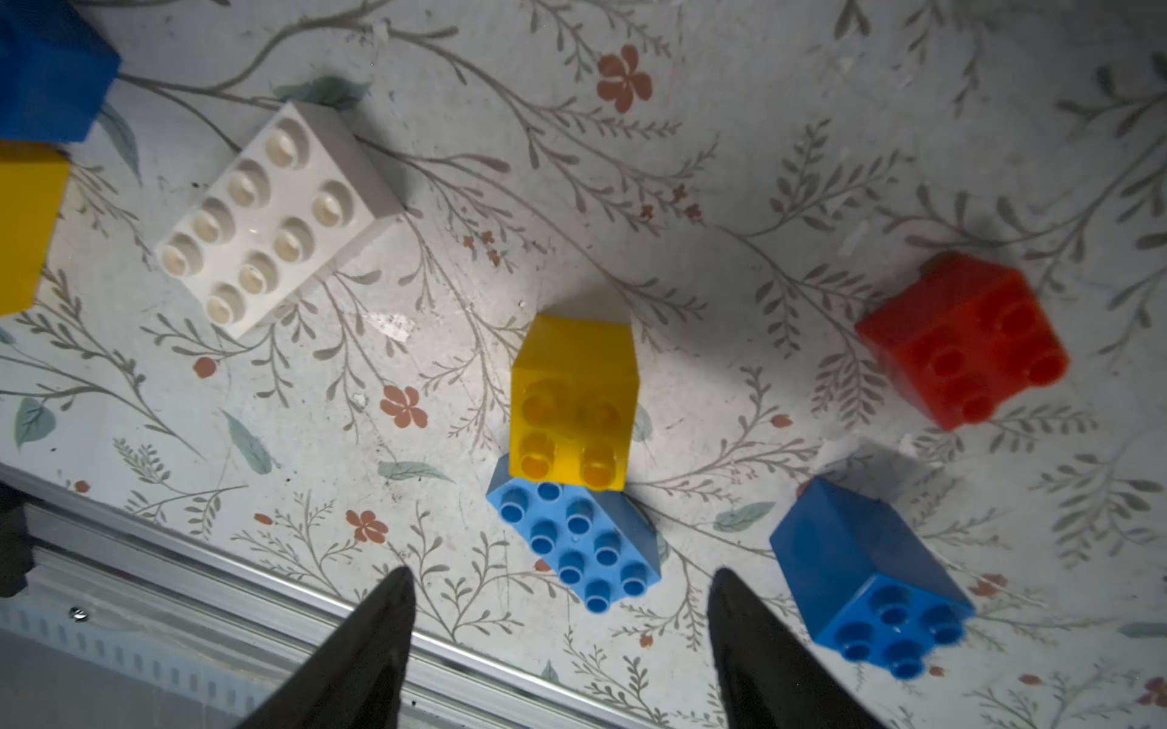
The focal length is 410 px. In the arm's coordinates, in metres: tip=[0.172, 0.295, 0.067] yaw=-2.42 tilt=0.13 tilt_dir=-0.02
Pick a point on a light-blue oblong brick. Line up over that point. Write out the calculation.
Light-blue oblong brick: at (578, 542)
Spot straight below the gripper: (585, 440)
Offset right in the picture ≈ 0.000 m
Offset up in the picture ≈ -0.028 m
Picture right, in the arm's axes = (cos(yaw), sin(yaw)) = (cos(-2.42), sin(-2.42)) = (-0.751, -0.661)
Picture up, in the arm's axes = (-sin(yaw), cos(yaw)) = (0.661, -0.751)
Move = offset right · picture right + offset up · picture up = 0.000 · (-0.751, -0.661) + (-0.028) · (0.661, -0.751) = (-0.019, 0.021) m
New position = tip + move = (0.172, 0.295) + (-0.019, 0.021) = (0.153, 0.316) m
Length of the move = √((-0.019)² + 0.021²) = 0.028 m
Lined up already (within 0.02 m)? 0.028 ≥ 0.02, so no
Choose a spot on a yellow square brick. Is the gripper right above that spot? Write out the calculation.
Yellow square brick: at (572, 404)
Spot straight below the gripper: (585, 440)
Offset right in the picture ≈ -0.002 m
Offset up in the picture ≈ 0.035 m
Picture right, in the arm's axes = (cos(yaw), sin(yaw)) = (cos(-2.42), sin(-2.42)) = (-0.751, -0.661)
Picture up, in the arm's axes = (-sin(yaw), cos(yaw)) = (0.661, -0.751)
Move = offset right · picture right + offset up · picture up = -0.002 · (-0.751, -0.661) + 0.035 · (0.661, -0.751) = (0.025, -0.025) m
New position = tip + move = (0.172, 0.295) + (0.025, -0.025) = (0.197, 0.270) m
Length of the move = √(0.025² + (-0.025)²) = 0.035 m
Lined up (within 0.02 m)? 0.035 ≥ 0.02, so no
